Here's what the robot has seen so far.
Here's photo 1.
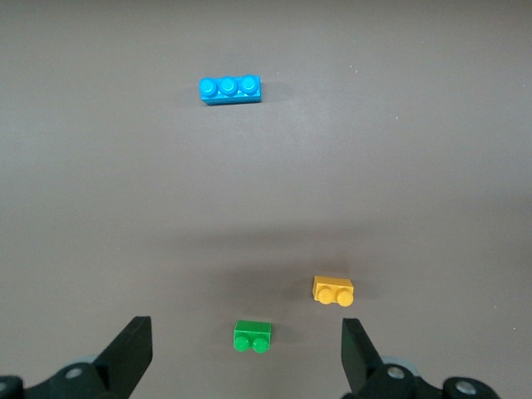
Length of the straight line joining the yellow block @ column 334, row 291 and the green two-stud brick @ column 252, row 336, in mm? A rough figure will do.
161 millimeters
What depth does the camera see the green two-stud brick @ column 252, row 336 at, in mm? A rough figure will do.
550 millimeters
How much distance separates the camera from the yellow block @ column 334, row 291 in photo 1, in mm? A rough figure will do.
526 millimeters
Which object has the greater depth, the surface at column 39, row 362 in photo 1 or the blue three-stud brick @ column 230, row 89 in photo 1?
the surface at column 39, row 362 in photo 1
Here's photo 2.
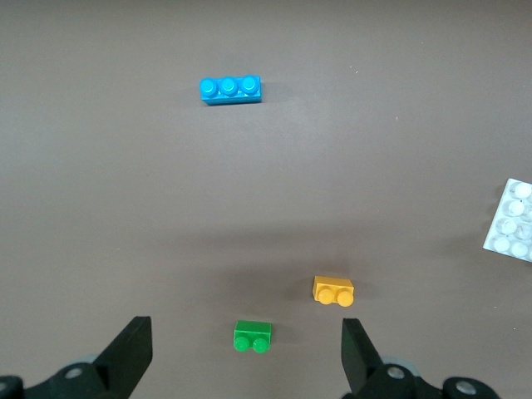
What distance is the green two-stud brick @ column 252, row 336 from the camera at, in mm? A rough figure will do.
550 millimeters
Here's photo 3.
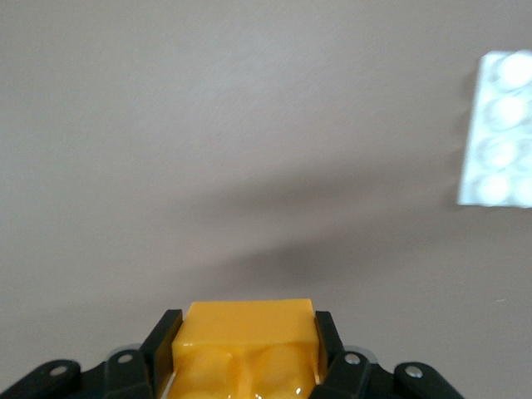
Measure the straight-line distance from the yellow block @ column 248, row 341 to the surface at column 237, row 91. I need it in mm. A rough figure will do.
204 millimeters
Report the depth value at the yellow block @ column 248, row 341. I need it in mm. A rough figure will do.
131 millimeters
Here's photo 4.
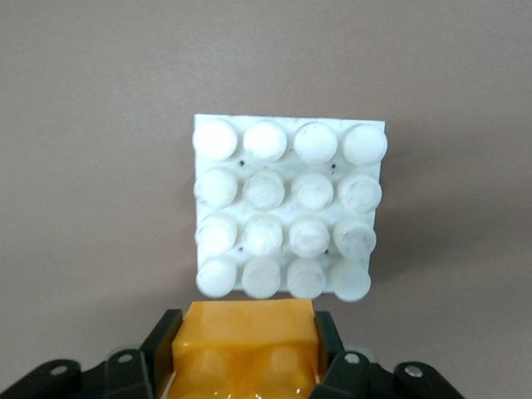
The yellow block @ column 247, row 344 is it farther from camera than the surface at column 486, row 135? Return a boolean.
false
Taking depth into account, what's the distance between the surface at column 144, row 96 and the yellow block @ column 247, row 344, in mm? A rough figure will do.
170 millimeters
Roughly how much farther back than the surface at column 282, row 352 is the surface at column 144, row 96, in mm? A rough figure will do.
86 millimeters
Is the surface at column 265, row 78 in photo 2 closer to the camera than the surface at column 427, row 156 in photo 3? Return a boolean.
false
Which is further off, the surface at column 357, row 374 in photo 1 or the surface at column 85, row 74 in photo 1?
the surface at column 85, row 74 in photo 1
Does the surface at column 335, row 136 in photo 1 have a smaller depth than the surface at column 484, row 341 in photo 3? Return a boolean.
false
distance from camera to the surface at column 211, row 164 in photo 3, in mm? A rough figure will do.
282 millimeters
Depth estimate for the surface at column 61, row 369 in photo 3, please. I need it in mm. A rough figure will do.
103 millimeters
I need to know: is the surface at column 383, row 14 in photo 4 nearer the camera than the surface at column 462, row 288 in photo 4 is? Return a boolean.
true
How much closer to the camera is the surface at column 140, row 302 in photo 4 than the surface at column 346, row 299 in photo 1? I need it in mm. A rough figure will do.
272 millimeters
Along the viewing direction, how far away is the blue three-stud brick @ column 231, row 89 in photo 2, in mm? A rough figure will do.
479 millimeters
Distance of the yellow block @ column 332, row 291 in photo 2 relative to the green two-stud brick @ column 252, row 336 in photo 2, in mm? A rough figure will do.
159 millimeters
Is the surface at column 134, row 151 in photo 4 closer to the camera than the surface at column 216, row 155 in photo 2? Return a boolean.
true
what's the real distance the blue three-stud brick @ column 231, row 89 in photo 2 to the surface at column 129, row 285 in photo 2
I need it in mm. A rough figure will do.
389 millimeters
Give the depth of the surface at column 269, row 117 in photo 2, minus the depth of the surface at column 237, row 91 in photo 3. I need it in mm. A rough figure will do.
267 millimeters
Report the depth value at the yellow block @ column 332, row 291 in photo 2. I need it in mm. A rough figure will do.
529 millimeters
